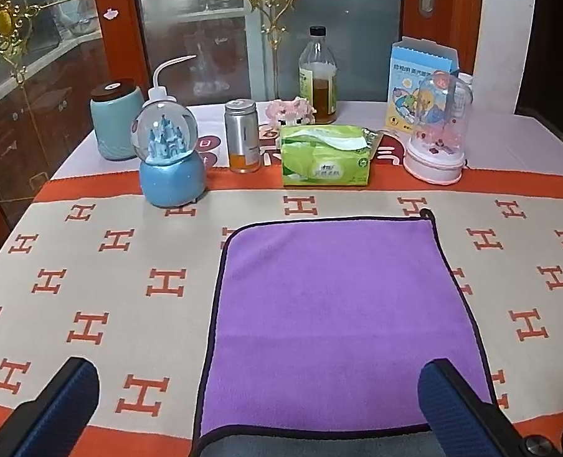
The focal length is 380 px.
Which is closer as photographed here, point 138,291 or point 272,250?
point 138,291

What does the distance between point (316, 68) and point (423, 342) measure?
0.545 metres

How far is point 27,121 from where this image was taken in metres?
0.940

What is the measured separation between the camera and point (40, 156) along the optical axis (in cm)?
102.7

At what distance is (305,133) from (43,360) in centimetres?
48.0

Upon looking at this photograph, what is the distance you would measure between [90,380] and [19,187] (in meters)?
1.315

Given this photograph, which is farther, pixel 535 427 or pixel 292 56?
pixel 292 56

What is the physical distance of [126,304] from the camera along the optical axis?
42.3 cm

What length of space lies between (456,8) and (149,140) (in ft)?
2.465

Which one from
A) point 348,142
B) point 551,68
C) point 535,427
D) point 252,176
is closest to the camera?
point 535,427

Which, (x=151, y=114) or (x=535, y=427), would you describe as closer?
(x=535, y=427)

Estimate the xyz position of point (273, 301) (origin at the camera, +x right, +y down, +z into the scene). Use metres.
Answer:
(-0.008, 0.081, 0.420)

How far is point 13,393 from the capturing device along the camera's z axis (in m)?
0.319

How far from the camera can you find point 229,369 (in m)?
0.354

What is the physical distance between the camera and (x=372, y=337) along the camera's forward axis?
1.250 ft

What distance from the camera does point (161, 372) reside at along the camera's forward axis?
0.355m

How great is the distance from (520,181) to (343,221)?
38.8 cm

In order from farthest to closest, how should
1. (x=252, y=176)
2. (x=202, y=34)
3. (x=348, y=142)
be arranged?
(x=202, y=34)
(x=252, y=176)
(x=348, y=142)

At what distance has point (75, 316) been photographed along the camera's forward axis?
407mm

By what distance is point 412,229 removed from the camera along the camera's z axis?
19.86 inches

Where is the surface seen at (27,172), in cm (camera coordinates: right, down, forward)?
(-83.5, -20.1, 105.9)

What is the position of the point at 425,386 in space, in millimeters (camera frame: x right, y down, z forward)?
(46, 49, 108)

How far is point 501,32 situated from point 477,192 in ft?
1.656
